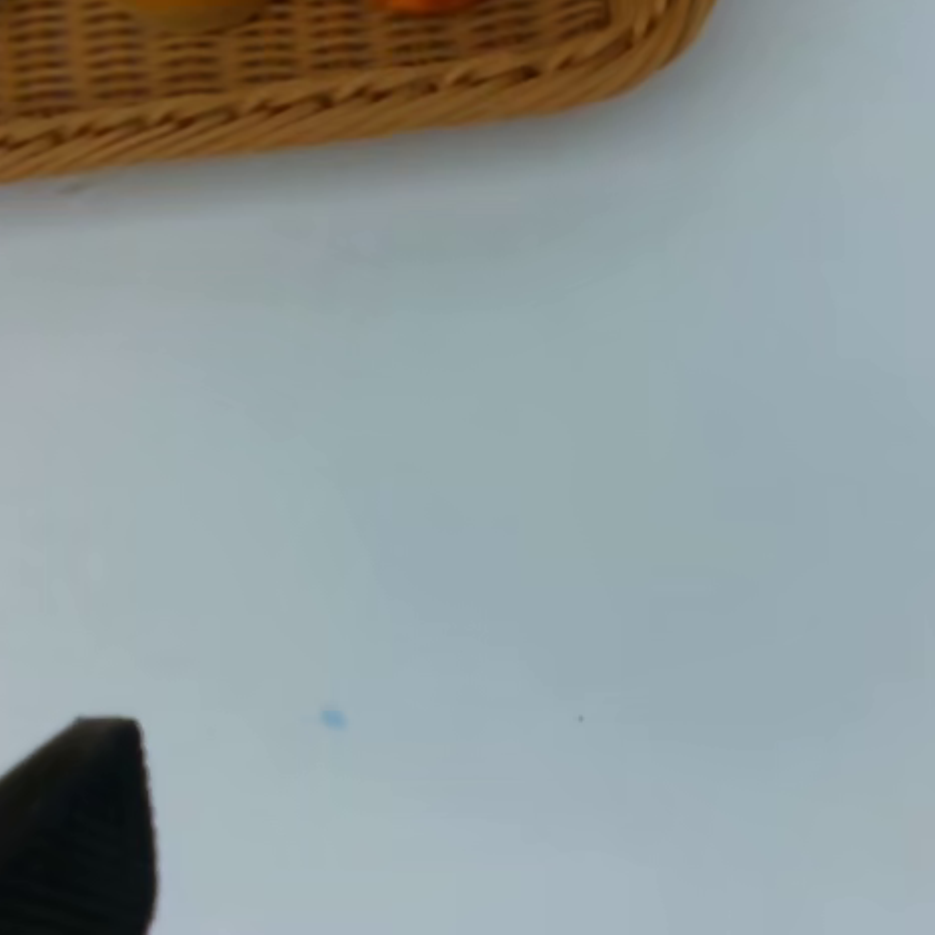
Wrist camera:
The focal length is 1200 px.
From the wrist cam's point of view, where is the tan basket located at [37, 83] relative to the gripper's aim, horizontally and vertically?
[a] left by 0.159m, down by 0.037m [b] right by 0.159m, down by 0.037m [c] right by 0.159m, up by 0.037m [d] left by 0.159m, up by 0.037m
d

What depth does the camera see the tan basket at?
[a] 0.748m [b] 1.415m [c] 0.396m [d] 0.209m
c

